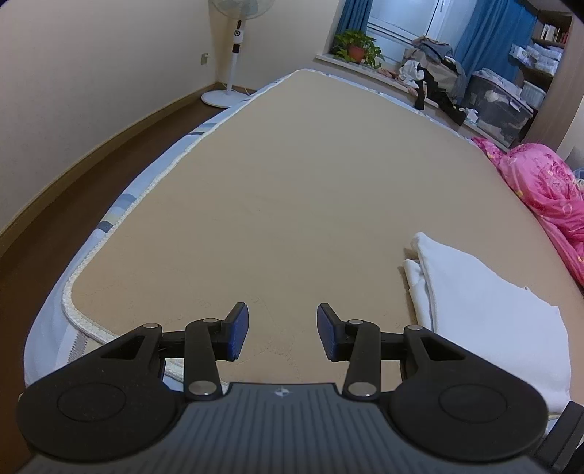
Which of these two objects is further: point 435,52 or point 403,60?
point 403,60

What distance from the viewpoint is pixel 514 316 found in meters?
0.376

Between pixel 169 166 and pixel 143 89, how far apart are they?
1.337m

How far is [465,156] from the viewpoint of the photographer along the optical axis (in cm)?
104.3

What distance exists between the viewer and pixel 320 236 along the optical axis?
0.409 m

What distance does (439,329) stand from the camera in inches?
12.72

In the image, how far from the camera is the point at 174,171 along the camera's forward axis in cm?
43.0

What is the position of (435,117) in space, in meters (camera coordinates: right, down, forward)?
(1.187, -1.012, 1.793)

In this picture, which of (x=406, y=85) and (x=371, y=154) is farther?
(x=406, y=85)

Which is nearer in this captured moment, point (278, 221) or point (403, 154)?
point (278, 221)

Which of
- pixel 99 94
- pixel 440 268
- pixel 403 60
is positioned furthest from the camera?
pixel 403 60

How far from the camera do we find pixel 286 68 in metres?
1.877

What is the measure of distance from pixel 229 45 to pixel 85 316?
220.1 centimetres

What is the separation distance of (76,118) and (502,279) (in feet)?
5.690

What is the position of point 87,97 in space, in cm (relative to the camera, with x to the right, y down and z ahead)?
(-99.1, -72.1, 93.8)

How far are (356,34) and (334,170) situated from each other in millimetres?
2163

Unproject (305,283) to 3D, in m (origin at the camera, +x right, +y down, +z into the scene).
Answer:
(0.023, 0.050, 0.341)

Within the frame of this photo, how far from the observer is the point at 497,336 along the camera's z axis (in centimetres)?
34.4

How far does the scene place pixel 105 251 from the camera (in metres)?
0.287

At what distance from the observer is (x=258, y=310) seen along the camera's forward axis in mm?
297

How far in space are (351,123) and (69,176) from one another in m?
1.347

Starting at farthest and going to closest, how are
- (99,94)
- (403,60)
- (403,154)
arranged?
(403,60) > (99,94) > (403,154)

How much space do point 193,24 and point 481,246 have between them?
201.0 cm
